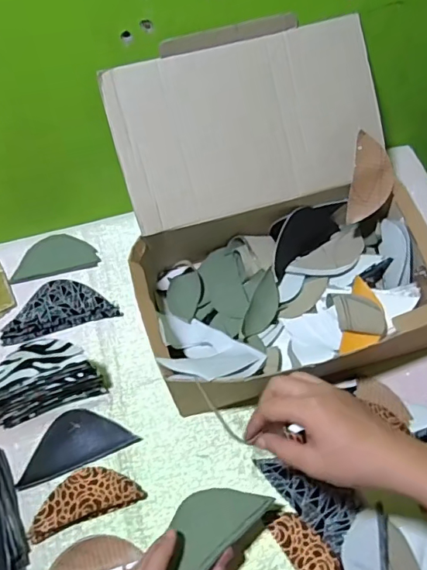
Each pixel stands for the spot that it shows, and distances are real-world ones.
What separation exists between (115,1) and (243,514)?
52.6 cm

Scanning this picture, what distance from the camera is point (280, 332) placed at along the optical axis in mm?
585

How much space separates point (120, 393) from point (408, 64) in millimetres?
564

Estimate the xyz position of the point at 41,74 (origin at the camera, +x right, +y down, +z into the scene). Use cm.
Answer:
(-19.0, -23.3, 55.4)

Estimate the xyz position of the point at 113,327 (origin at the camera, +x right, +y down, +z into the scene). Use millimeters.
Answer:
(-128, 54, 648)

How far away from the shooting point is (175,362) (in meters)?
0.507

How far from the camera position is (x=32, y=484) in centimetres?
55.9

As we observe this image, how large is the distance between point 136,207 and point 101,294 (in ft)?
0.512

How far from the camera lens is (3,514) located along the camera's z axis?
51.7cm

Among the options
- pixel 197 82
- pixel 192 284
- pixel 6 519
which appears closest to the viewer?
pixel 6 519

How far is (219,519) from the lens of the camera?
1.558 feet

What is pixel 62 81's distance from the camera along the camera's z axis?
1.846 ft

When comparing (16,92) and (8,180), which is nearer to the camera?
(16,92)

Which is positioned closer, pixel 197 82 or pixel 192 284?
pixel 197 82

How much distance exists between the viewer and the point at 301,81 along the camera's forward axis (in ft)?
1.883

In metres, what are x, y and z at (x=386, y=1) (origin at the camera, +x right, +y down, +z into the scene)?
(0.202, -0.331, 0.556)

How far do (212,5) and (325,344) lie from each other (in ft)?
1.300

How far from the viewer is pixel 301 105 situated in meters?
0.579

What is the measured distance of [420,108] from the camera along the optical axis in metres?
0.701

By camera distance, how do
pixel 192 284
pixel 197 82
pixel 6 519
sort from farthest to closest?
1. pixel 192 284
2. pixel 197 82
3. pixel 6 519

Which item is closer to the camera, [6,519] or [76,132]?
[6,519]

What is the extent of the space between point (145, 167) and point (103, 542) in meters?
0.400

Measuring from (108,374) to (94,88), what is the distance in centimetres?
33.7
